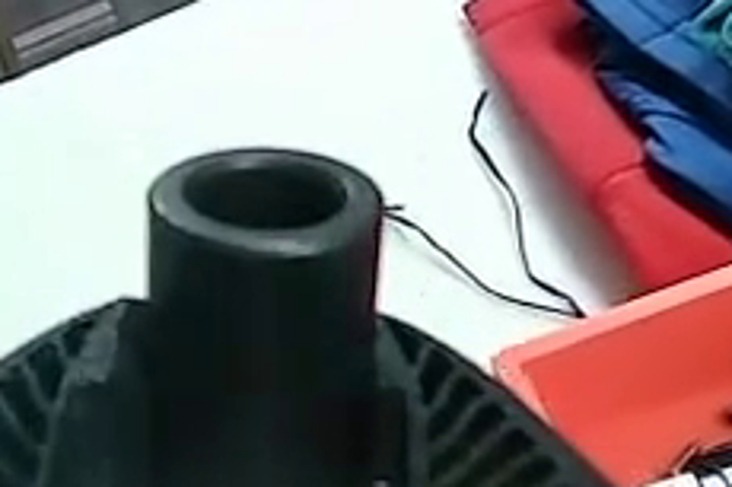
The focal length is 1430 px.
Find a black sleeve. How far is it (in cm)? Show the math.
Position in the image: (262, 332)
Edge pixels: (155, 383), (378, 386)
Apparent span = √((378 - 155)² + (386 - 383)²) = 223 px
Actual span ≈ 2.0 cm
Depth = focal length × actual span / apparent span = 1430 × 2.0 / 223 = 12.8 cm
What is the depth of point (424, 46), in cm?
47.6
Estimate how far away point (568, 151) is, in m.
0.419
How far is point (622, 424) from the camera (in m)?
0.364
